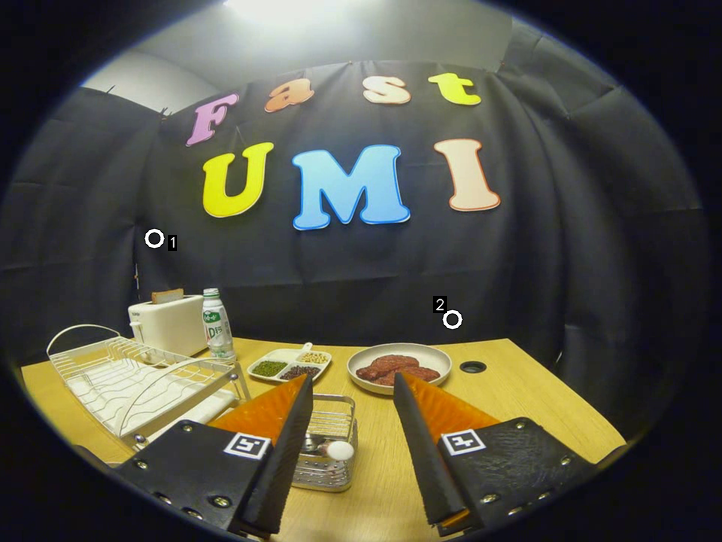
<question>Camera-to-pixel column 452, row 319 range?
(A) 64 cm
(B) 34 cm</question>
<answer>(A)</answer>
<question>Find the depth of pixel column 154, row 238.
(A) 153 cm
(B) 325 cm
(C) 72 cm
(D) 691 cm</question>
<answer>(C)</answer>
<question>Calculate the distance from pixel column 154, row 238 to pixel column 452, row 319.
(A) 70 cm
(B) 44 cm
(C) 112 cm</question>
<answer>(C)</answer>
